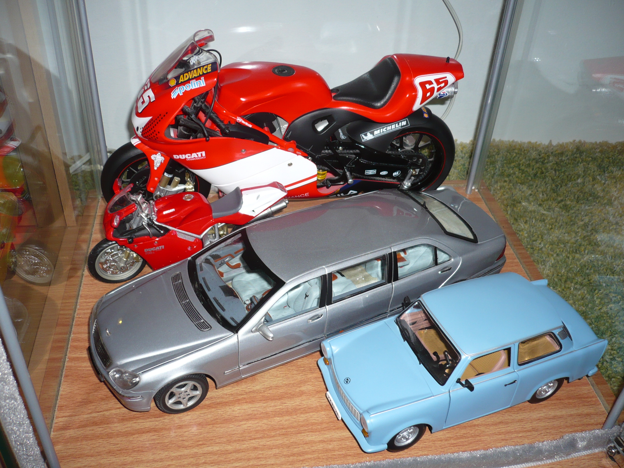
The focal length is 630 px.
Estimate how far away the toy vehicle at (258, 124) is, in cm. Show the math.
Edges: (107, 160), (453, 156)
Physical size ≈ 31.5 cm
Size in the image = √((453 - 107)² + (160 - 156)²) = 346 px
Distance = focal length · physical size / size in the image = 630 · 31.5 / 346 = 57.4 cm
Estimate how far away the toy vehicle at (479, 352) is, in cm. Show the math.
Edges: (330, 404), (581, 317)
Physical size ≈ 18.8 cm
Size in the image = √((581 - 330)² + (404 - 317)²) = 266 px
Distance = focal length · physical size / size in the image = 630 · 18.8 / 266 = 44.5 cm
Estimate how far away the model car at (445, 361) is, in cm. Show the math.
Edges: (330, 402), (580, 314)
Physical size ≈ 18.7 cm
Size in the image = √((580 - 330)² + (402 - 314)²) = 265 px
Distance = focal length · physical size / size in the image = 630 · 18.7 / 265 = 44.5 cm
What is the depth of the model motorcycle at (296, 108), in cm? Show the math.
Edges: (103, 165), (453, 163)
Physical size ≈ 31.8 cm
Size in the image = √((453 - 103)² + (165 - 163)²) = 350 px
Distance = focal length · physical size / size in the image = 630 · 31.8 / 350 = 57.2 cm
